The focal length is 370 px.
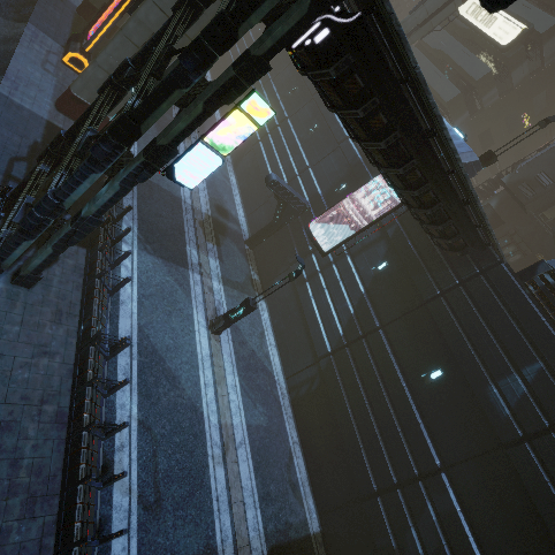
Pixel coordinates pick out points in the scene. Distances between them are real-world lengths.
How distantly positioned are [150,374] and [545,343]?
14230mm

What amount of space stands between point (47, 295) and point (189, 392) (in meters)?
5.90

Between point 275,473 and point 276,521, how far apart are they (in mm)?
1624

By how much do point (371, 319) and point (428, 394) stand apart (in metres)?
4.09

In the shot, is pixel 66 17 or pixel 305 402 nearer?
pixel 305 402

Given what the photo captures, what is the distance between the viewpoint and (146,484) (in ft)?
38.3

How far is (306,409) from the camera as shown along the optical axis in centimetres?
1860

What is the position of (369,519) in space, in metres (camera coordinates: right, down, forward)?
(3.68, 9.46, 15.11)

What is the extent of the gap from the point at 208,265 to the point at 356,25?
1473cm

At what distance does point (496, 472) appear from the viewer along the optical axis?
1305cm

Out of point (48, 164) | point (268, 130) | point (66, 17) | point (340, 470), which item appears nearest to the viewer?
point (48, 164)

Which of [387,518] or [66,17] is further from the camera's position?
[66,17]

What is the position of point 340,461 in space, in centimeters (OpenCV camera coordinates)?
(284, 800, 1677)

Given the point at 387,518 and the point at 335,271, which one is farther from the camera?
the point at 335,271

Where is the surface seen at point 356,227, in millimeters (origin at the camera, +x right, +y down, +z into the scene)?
(4459, -2848, 20123)

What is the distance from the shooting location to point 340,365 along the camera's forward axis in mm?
17932

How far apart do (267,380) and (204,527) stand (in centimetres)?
714

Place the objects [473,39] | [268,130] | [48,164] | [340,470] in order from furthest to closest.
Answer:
[473,39] > [268,130] > [340,470] > [48,164]

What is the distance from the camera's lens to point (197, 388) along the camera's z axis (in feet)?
49.2

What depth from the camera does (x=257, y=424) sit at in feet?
54.4

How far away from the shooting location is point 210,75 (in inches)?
1485

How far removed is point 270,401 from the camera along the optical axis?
18.0 meters

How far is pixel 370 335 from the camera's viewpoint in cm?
1742
